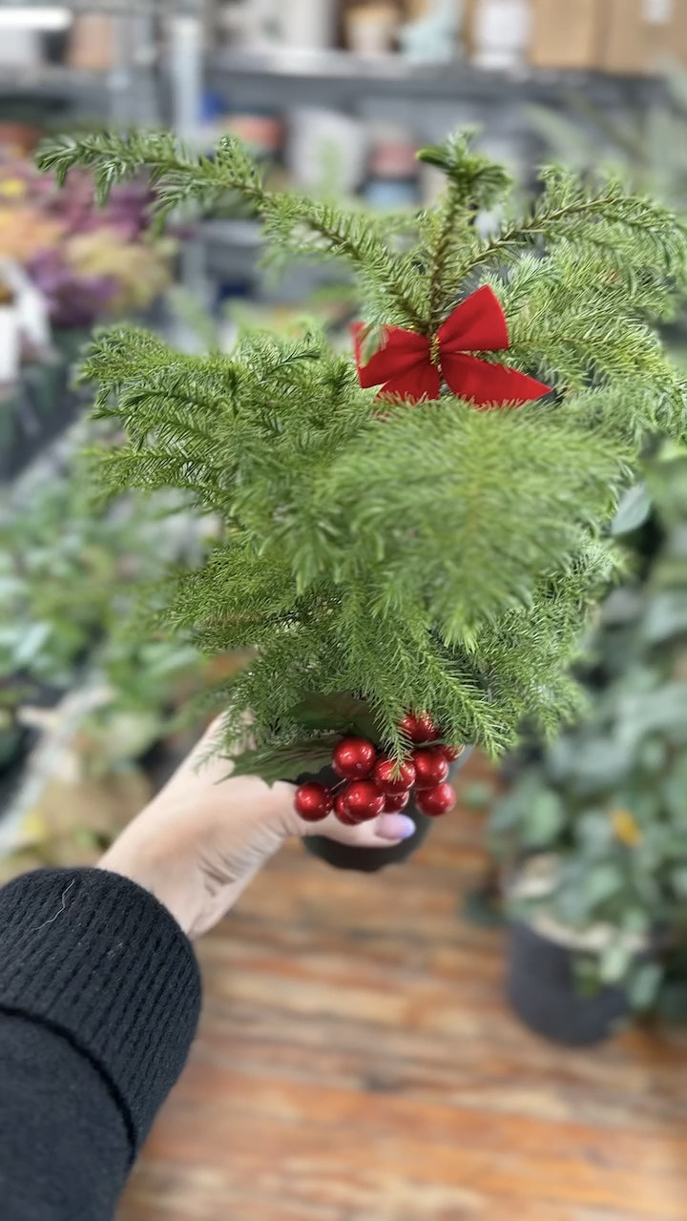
1. I need the length of the red fabric bow seen at (450, 358).
A: 8.7 cm
B: 4.7 cm
A
2. What's the camera depth reading for the red fabric bow seen at (450, 358)?
A: 286.6 cm
B: 135.4 cm
C: 64.0 cm
C
